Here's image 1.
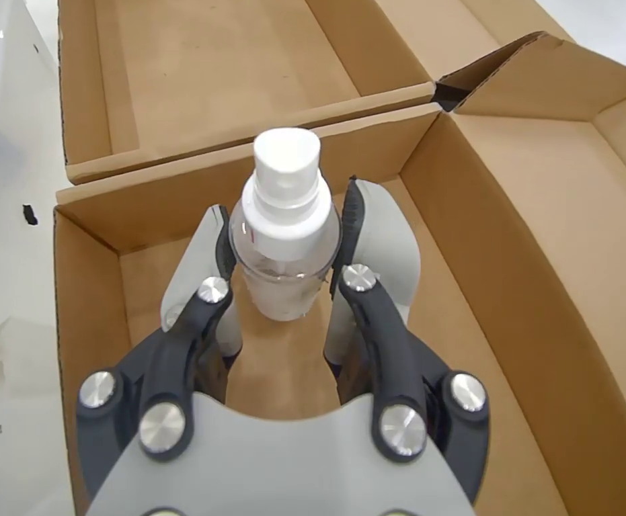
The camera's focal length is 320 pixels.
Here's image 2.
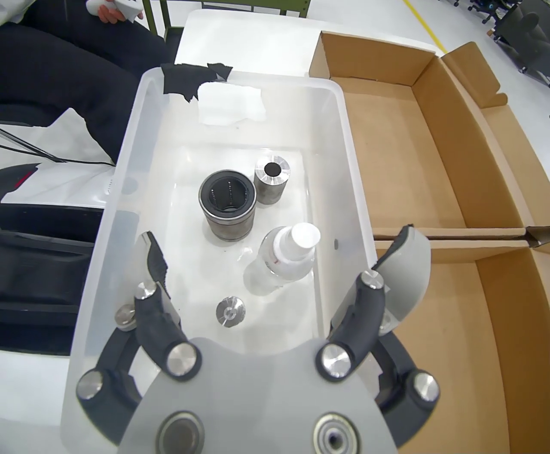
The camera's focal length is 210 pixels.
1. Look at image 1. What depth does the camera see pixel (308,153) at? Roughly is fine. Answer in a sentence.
Its depth is about 3 inches.
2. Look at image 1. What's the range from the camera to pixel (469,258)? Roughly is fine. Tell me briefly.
8 inches or so.
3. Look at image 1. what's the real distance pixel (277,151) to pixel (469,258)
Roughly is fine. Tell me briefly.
Estimated: 6 inches.
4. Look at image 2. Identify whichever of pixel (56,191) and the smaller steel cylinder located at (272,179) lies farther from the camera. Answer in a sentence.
Pixel (56,191) is the more distant one.
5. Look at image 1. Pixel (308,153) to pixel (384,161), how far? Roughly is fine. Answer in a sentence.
My estimate is 6 inches.
